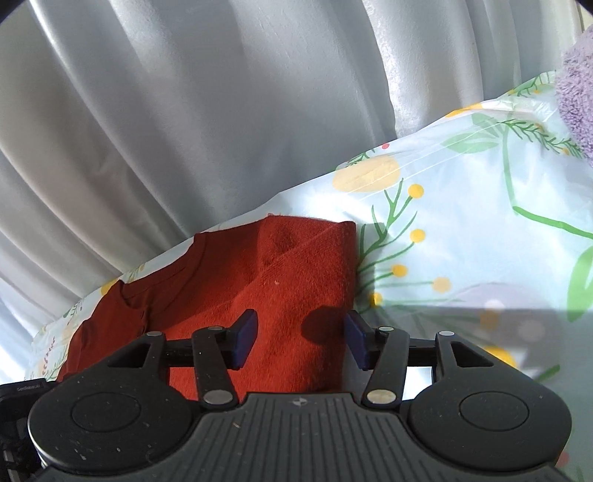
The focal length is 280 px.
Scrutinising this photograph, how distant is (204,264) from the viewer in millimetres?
291

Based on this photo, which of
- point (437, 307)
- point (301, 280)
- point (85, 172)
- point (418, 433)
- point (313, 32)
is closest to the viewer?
point (418, 433)

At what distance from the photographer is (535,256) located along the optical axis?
0.130 meters

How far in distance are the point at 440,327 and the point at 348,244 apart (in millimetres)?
89

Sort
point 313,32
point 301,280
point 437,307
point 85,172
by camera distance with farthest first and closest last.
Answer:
1. point 85,172
2. point 313,32
3. point 301,280
4. point 437,307

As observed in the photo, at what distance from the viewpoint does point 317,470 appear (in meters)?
0.037

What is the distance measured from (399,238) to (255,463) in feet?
0.608

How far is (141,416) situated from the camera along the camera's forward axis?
0.045 m

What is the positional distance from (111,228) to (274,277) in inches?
12.35

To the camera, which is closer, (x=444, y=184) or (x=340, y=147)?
(x=444, y=184)

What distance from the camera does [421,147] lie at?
22.8 cm

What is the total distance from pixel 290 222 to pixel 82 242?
1.280 feet

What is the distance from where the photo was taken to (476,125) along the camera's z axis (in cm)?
20.6

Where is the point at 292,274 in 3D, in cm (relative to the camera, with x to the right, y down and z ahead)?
(-0.5, 1.6, 19.9)

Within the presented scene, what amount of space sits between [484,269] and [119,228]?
46.0 cm

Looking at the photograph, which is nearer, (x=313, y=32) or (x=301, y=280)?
(x=301, y=280)

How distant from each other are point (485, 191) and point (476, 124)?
8.8cm

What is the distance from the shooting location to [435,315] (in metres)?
0.152

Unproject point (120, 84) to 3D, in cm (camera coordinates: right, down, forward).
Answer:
(-21.0, -19.7, 22.8)

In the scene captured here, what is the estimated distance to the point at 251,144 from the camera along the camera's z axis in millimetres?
328

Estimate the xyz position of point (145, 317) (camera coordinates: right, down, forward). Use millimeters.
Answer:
(-180, 76, 281)

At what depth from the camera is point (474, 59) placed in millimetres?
238

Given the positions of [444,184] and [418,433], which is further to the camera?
[444,184]
